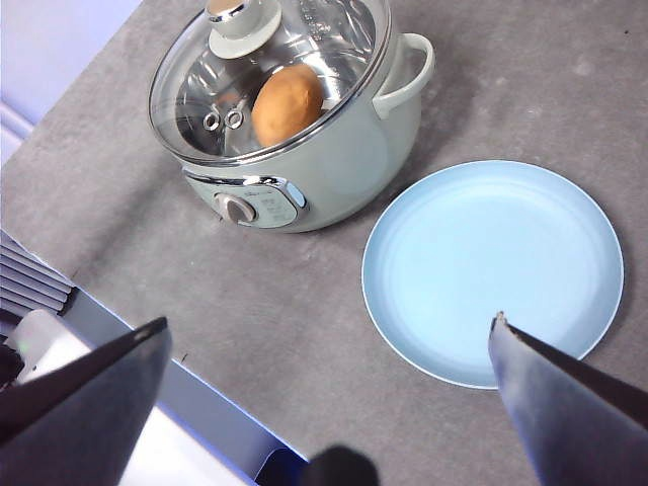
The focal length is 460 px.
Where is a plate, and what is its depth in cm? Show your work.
Position in the image: (493, 267)
Edge pixels: (368, 314), (613, 228)
Span in pixels = sqrt((613 - 368)**2 + (314 - 228)**2) = 260 px
Physical span ~ 20.2 cm
Depth = focal length * physical span / span in pixels = 460 * 20.2 / 260 = 35.7 cm
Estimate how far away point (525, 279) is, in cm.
37.3
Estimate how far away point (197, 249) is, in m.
0.52
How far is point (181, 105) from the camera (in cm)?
45.9
